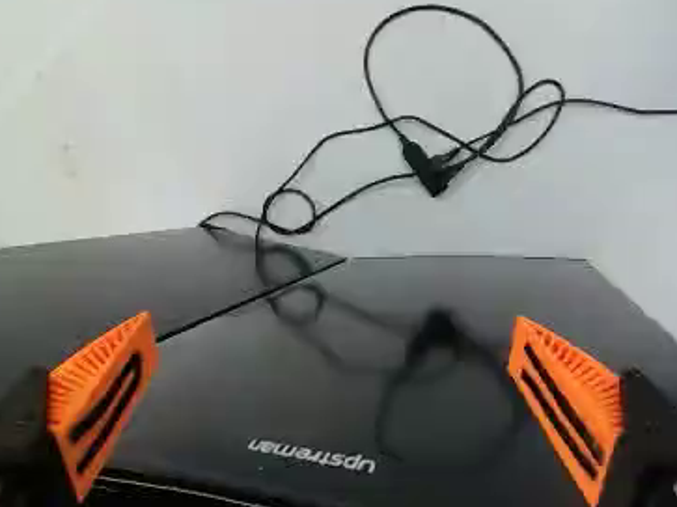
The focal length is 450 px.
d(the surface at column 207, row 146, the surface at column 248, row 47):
25.8 centimetres
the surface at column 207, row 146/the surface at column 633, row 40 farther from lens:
the surface at column 207, row 146
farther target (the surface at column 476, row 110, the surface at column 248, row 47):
the surface at column 248, row 47
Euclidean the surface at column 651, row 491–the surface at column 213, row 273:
67.2 centimetres
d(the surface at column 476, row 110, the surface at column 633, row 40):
28.6 centimetres
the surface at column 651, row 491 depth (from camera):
11.2 centimetres
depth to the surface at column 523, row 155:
86.5 centimetres
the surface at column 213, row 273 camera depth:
72.3 centimetres
